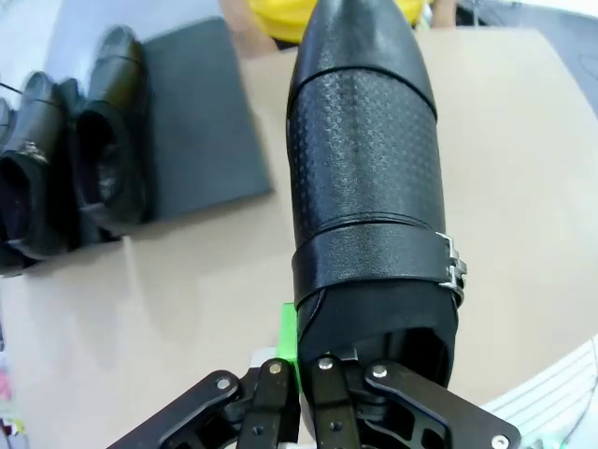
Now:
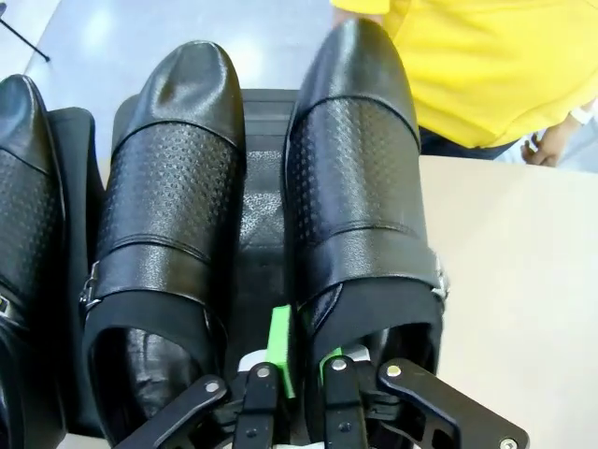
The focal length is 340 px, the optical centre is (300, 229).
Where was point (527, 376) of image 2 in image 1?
hidden
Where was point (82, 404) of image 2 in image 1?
[82, 228]
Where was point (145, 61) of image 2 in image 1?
hidden
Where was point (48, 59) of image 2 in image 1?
hidden
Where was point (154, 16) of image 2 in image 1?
hidden
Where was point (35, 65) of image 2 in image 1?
hidden
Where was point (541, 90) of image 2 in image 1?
out of view
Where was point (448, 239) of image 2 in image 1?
hidden
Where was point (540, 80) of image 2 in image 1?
out of view
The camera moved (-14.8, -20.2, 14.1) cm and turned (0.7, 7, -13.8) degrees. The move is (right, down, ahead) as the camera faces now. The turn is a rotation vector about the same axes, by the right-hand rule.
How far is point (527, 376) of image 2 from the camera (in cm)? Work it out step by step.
In image 1: hidden, so can't triangulate
Estimated depth ≈ 32.6 cm
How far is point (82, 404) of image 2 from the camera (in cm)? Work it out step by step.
In image 1: (82, 228)
Lens distortion: too large to triangulate
Estimated depth ≈ 19.6 cm
